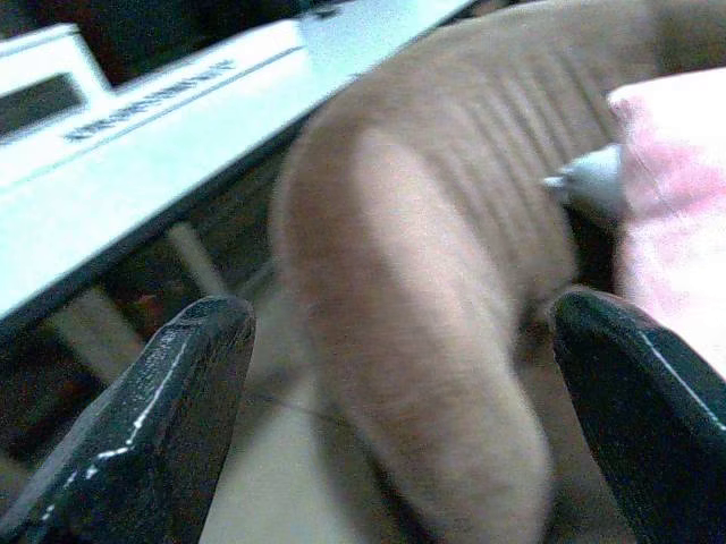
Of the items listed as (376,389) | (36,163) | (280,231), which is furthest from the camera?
(36,163)

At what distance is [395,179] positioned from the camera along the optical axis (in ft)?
1.63

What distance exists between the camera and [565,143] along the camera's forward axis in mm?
648

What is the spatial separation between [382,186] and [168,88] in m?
0.59

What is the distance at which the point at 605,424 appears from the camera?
81 mm

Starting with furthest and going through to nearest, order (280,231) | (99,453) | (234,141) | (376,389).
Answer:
(234,141)
(280,231)
(376,389)
(99,453)

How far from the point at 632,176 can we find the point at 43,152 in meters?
0.82

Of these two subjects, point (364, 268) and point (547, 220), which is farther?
point (547, 220)

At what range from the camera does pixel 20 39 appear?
998 mm

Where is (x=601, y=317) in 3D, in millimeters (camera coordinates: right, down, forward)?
(42, 8, 81)

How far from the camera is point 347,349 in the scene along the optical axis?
0.38m

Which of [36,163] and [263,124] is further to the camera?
[36,163]

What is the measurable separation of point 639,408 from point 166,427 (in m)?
0.07

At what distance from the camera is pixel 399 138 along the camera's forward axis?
0.54 m

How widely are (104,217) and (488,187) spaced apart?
44.2 cm

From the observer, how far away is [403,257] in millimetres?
420

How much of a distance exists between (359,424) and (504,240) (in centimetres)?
33.7

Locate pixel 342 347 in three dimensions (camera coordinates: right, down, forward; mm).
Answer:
(-18, 61, 384)

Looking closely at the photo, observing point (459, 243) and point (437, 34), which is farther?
point (437, 34)

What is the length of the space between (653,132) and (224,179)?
1.313ft

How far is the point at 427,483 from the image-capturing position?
35.5 centimetres

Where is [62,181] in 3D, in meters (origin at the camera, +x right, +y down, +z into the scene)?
(-0.420, -0.129, 0.650)

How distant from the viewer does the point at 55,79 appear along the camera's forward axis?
1055mm
